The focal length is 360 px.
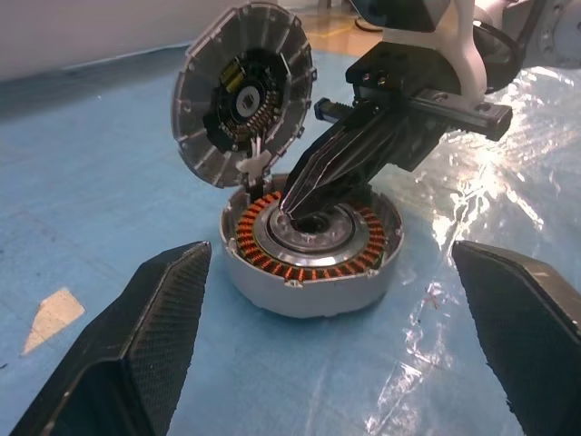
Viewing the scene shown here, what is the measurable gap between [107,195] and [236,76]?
5.92 inches

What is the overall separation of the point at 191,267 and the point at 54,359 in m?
0.116

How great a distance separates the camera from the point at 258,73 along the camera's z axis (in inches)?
6.88

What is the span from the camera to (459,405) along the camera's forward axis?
146 millimetres

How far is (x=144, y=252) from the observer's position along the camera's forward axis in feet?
0.691

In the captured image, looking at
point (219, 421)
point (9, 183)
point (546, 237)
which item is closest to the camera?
point (219, 421)

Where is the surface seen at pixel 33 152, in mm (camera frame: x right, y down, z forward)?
(-237, -64, 321)

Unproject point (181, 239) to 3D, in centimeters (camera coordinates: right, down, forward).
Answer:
(-6.8, 1.1, 22.0)

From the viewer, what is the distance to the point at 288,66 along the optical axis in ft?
0.592

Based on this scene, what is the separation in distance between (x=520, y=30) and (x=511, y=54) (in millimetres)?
36

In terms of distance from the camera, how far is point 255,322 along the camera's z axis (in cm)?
17.2

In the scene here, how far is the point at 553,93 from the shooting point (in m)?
0.486

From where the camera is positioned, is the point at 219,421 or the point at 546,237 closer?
the point at 219,421

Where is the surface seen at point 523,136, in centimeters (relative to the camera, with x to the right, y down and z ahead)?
(24.0, -8.8, 36.3)

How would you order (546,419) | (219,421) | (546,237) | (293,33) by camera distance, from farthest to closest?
(546,237)
(293,33)
(219,421)
(546,419)

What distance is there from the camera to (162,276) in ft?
0.249

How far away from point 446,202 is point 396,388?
0.158 metres

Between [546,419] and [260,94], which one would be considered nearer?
[546,419]

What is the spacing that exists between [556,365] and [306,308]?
4.22 inches

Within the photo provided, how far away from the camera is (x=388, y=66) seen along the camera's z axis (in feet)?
0.577

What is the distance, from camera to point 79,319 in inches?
6.79

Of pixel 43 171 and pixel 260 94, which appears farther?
pixel 43 171
